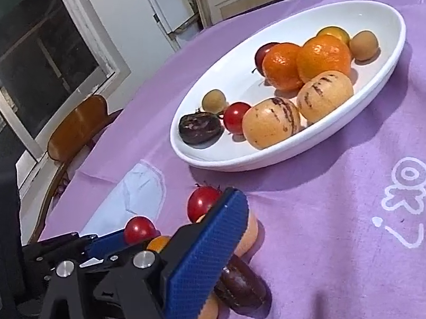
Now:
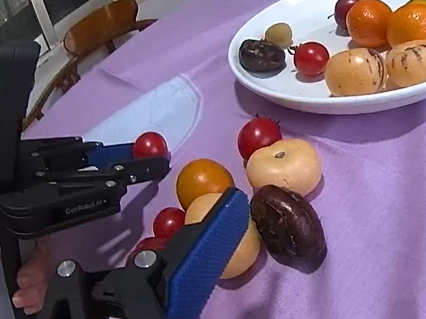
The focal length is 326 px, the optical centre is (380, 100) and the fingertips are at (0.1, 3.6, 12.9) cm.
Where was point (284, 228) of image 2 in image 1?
[219, 284]
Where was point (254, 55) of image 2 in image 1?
[190, 130]
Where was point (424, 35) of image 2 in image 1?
[329, 65]
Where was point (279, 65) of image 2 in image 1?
[216, 132]
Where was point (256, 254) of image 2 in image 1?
[216, 312]
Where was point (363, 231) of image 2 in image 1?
[302, 270]
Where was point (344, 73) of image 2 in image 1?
[255, 128]
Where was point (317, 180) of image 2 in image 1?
[255, 233]
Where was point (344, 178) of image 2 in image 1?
[280, 224]
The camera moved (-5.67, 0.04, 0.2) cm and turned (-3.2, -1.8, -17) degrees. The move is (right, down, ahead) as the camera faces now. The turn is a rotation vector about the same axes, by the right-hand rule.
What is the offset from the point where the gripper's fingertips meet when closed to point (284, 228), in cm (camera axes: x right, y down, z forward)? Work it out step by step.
Same point in image 1: (219, 284)
Lens distortion: too large to triangulate
Estimated depth ≈ 13.8 cm
Right of the camera ≈ -4.4 cm
Down from the camera ≈ 5.9 cm
Offset = (right, down, depth) - fingertips = (-4.4, 5.9, 13.8) - (0.1, 3.6, 12.9) = (-4.5, 2.3, 0.9) cm
Between the fingers? no
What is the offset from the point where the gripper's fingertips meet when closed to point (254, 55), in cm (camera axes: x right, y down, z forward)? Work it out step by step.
Same point in image 1: (190, 130)
Lens distortion: too large to triangulate
Estimated depth ≈ 26.5 cm
Right of the camera ≈ -10.9 cm
Down from the camera ≈ -3.8 cm
Offset = (right, down, depth) - fingertips = (-10.9, -3.8, 26.5) - (0.1, 3.6, 12.9) = (-11.0, -7.4, 13.6) cm
Between the fingers? no
